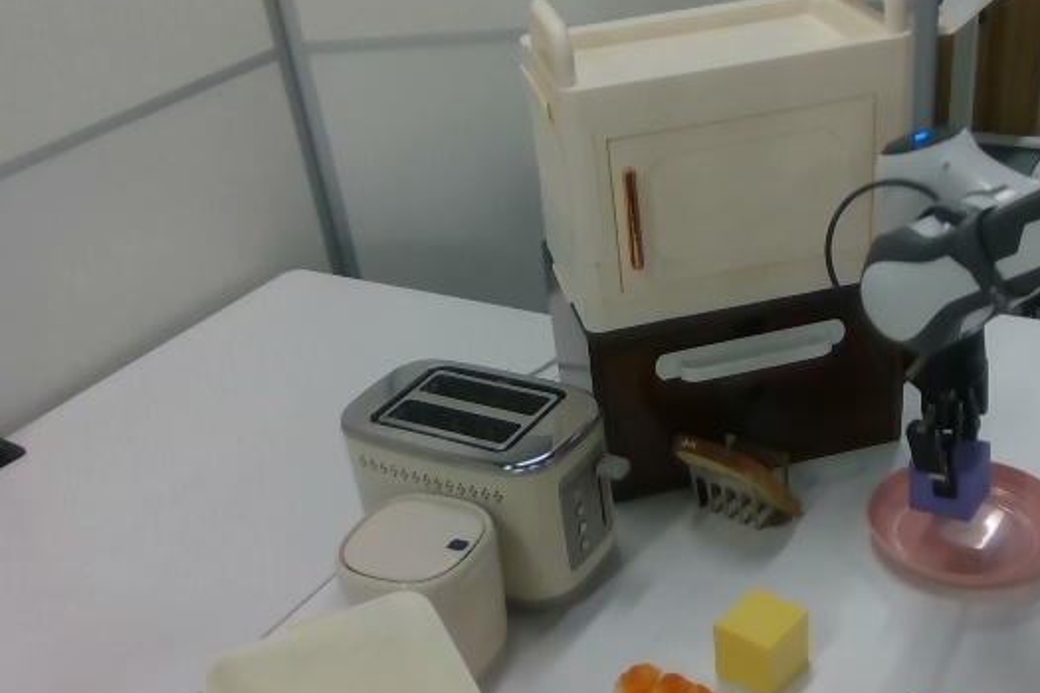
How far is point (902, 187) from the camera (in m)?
0.996
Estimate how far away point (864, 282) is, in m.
0.945
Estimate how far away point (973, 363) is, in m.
1.087
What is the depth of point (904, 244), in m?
0.910
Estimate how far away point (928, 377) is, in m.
1.095
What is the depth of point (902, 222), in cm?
101.3
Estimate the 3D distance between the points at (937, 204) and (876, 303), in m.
0.121
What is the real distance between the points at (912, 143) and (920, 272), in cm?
15.3
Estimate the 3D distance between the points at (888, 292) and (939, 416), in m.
0.227
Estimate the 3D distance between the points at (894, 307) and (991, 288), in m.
0.090
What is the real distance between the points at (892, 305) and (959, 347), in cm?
17.8
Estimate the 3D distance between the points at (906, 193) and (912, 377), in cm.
19.0
